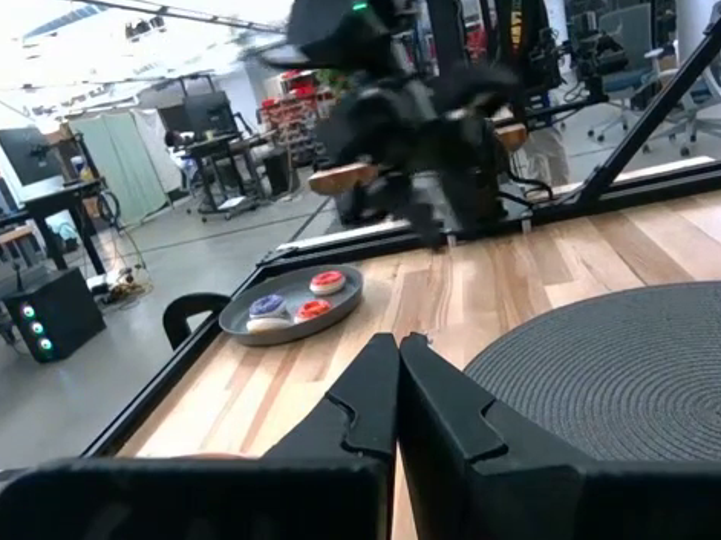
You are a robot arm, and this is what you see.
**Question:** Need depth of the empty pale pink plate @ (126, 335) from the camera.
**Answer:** Not in frame

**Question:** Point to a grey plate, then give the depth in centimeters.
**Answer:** (241, 323), 65.4cm

